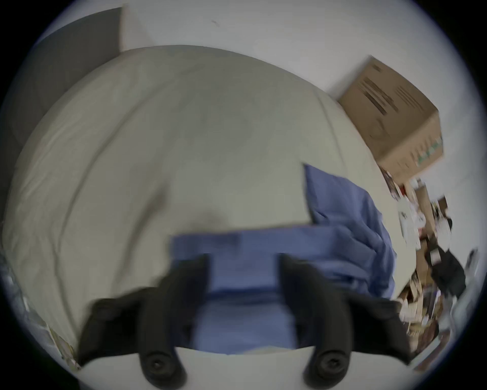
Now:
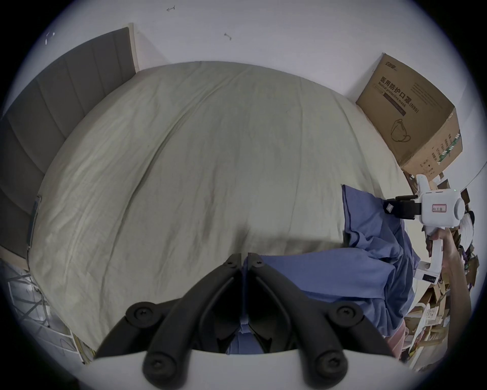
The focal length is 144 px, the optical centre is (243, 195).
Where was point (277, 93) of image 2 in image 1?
[254, 78]
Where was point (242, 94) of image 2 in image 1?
[218, 75]
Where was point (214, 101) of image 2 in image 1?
[188, 79]
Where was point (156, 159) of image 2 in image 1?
[120, 129]
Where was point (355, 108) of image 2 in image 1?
[335, 104]
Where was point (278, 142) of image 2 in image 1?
[246, 118]
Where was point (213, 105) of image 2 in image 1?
[186, 82]
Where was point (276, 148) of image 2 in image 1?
[243, 124]
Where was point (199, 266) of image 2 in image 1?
[147, 238]
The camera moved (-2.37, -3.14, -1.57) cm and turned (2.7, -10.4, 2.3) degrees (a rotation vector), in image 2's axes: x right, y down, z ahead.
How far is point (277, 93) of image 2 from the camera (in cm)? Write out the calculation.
In image 1: (254, 78)
Lens distortion: too large to triangulate
Estimated depth: about 40.9 cm
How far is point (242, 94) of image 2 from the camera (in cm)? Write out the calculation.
In image 1: (218, 75)
Lens distortion: too large to triangulate
Estimated depth: about 36.3 cm
